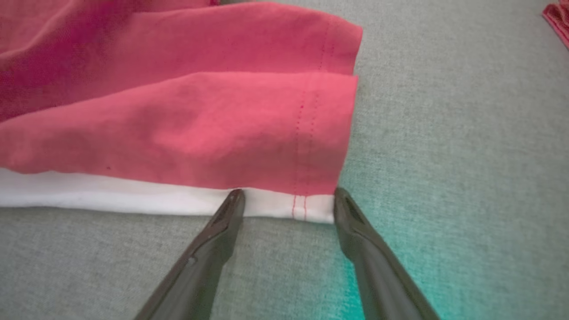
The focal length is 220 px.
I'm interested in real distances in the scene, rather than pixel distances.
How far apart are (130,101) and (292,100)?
69 mm

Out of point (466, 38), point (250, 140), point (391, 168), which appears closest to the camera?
point (250, 140)

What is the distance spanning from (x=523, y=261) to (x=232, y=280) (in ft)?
0.41

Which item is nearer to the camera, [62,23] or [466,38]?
[62,23]

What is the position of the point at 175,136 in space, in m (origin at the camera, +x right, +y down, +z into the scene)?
(-0.047, -0.018, 0.094)

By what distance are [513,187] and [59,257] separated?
0.724 ft

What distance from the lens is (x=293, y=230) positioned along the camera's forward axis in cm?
9.8

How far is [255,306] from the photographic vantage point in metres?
0.09

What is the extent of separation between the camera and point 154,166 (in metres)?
0.10

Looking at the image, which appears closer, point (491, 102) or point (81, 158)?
point (81, 158)

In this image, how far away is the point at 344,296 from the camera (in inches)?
3.47

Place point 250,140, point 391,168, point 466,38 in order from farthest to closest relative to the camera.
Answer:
point 466,38 → point 391,168 → point 250,140

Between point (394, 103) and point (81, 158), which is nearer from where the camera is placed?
point (81, 158)

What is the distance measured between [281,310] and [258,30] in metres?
0.13

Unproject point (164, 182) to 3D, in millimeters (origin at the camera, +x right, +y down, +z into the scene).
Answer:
(-58, 2, 106)

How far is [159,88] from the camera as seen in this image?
0.09 meters

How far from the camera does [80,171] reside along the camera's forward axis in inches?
4.18

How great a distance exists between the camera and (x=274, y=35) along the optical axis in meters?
0.11

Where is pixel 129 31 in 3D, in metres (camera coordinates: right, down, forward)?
(-0.082, -0.077, 0.111)

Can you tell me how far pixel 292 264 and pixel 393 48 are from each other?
0.490 feet

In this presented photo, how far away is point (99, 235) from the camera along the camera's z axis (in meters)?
0.10

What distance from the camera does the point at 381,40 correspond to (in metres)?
0.15

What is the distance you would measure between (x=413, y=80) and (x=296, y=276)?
128mm
